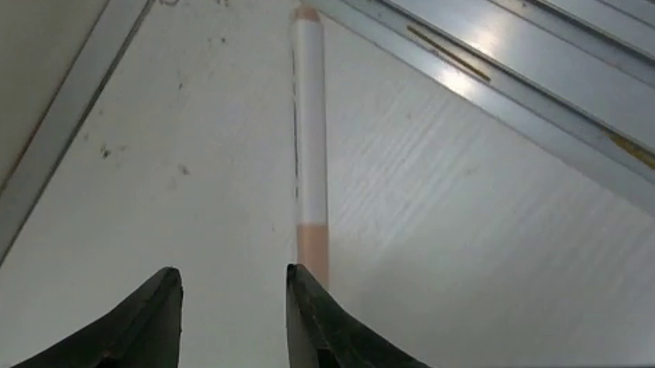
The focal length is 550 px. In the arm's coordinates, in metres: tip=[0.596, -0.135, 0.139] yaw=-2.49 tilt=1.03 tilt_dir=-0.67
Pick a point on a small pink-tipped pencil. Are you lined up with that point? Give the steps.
Small pink-tipped pencil: at (312, 236)
Going straight down, the gripper lands at: (324, 272)
Error right in the picture ≈ -0.004 m
Error up in the picture ≈ 0.014 m
Picture right, in the arm's axes = (cos(yaw), sin(yaw)) = (cos(-2.49), sin(-2.49)) = (-0.795, -0.606)
Picture up, in the arm's axes = (-sin(yaw), cos(yaw)) = (0.606, -0.795)
Move = error right × picture right + error up × picture up = -0.004 × (-0.795, -0.606) + 0.014 × (0.606, -0.795) = (0.012, -0.009) m
Target = tip + move = (0.596, -0.135) + (0.012, -0.009) = (0.608, -0.144) m
Length of the move = √(0.012² + (-0.009)²) = 0.015 m
Lined up (within 0.02 m)? 0.015 < 0.02, so yes
